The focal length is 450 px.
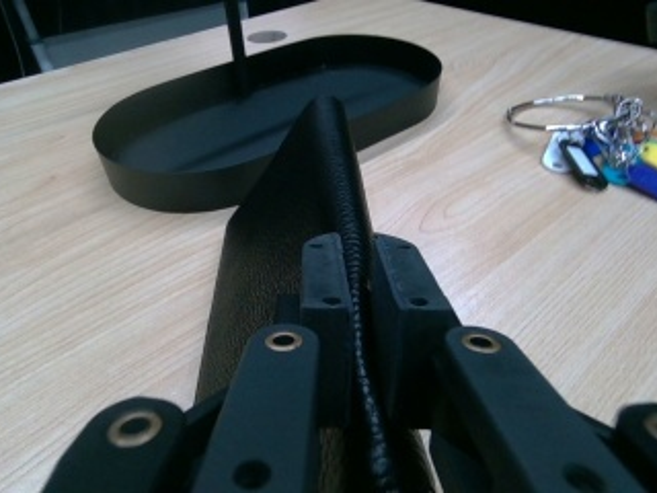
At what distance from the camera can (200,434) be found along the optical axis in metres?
0.064

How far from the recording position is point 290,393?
60 mm

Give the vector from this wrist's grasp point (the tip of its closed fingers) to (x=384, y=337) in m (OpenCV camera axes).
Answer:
(0.005, 0.010, -0.028)

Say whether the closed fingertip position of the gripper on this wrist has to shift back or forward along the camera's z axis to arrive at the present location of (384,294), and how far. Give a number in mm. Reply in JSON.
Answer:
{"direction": "back", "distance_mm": 25}

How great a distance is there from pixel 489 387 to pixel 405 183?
0.251 metres

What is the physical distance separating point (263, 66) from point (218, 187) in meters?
0.196

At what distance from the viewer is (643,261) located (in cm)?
24.4

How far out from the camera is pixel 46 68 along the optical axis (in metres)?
1.374

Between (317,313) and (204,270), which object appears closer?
(317,313)

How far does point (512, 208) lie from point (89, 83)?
43.0cm

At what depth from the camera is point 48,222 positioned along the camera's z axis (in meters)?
0.280

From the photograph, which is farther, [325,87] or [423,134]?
[325,87]

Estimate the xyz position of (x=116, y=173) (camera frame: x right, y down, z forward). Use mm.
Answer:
(-138, -47, 283)

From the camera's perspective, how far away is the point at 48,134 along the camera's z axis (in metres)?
0.371

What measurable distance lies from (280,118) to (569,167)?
0.227m

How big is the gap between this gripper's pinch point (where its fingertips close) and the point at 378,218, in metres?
0.168

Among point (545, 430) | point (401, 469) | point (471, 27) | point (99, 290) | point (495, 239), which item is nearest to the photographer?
point (545, 430)

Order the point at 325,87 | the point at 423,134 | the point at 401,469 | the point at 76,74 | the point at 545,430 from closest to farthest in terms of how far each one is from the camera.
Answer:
the point at 545,430, the point at 401,469, the point at 423,134, the point at 325,87, the point at 76,74

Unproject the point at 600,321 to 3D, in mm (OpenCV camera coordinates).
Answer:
(129, 36, 216)

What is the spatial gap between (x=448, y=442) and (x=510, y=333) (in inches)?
6.03

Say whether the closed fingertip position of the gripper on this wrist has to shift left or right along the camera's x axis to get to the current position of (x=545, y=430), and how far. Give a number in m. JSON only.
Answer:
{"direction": "right", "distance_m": 0.021}

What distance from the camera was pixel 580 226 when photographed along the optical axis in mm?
266

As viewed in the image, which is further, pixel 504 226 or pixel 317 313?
pixel 504 226

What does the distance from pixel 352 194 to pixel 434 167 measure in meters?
0.188

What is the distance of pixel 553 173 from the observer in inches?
12.18

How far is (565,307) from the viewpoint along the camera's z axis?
0.222 m

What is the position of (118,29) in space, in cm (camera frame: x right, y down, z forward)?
(-71.1, -73.2, 147.1)
